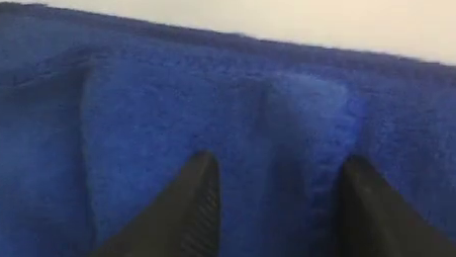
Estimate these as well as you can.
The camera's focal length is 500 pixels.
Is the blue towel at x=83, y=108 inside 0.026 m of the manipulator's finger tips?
nope
